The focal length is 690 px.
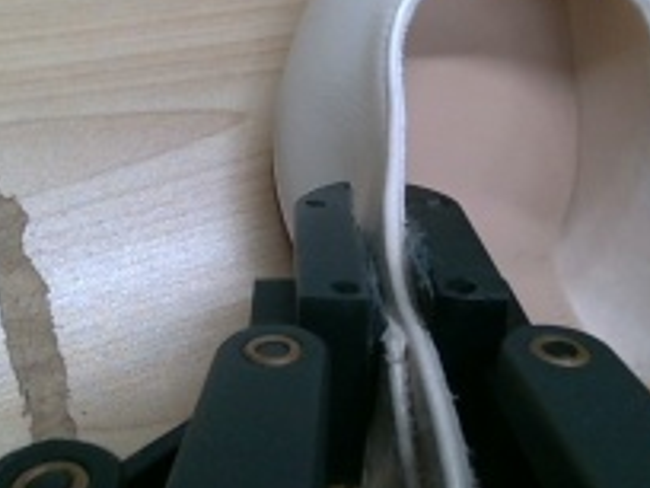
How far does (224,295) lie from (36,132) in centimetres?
5.0

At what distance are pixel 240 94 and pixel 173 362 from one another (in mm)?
60

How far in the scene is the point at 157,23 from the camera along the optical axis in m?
0.15

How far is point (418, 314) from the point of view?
0.293 ft

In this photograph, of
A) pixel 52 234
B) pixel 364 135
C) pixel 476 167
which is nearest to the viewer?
pixel 364 135

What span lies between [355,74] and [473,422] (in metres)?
0.06

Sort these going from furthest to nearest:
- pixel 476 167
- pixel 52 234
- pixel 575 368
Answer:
pixel 476 167, pixel 52 234, pixel 575 368

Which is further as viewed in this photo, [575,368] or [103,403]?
[103,403]

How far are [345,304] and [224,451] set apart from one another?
0.03 meters

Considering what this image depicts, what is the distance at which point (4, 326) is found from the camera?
0.420ft

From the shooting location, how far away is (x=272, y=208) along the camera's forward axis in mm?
150

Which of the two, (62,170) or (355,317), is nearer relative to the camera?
(355,317)

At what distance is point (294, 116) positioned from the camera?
13.3 cm

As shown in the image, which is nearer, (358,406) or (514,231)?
(358,406)

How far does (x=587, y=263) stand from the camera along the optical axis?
157 millimetres

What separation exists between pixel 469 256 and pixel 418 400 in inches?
0.83

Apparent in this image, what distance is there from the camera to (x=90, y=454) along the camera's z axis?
62 mm

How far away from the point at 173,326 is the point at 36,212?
35 mm

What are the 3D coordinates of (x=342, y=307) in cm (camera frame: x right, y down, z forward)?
(0.2, 0.7, 8.1)

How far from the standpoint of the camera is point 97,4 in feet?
0.48

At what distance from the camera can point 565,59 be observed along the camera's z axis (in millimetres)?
164

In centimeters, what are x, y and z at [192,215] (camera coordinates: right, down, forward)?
(-2.8, -0.6, 14.4)

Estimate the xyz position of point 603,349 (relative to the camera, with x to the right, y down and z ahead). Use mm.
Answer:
(30, 11, 75)
